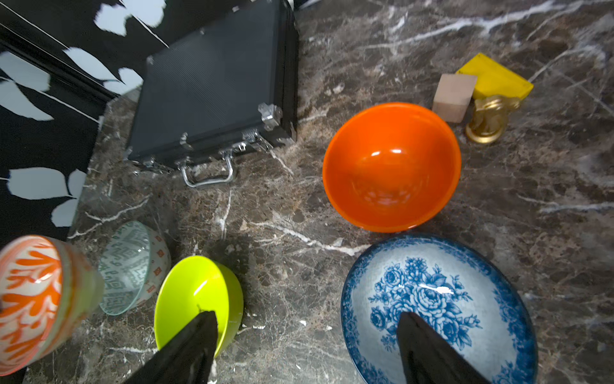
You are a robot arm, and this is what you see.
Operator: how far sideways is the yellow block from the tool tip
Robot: 184 millimetres to the right.
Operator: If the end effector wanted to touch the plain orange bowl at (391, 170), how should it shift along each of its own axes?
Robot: 87 millimetres to the right, then 13 millimetres up, then 147 millimetres forward.
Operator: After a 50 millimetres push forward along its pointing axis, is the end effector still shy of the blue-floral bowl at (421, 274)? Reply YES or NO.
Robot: YES.
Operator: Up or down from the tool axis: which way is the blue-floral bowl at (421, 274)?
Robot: Down.
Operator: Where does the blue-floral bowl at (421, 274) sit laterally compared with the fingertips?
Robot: 104 millimetres to the right.
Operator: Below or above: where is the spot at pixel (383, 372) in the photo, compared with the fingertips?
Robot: Below.
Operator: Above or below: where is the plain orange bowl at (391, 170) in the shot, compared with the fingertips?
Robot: Above.
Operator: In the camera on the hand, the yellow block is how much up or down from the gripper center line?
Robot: 89 millimetres up.
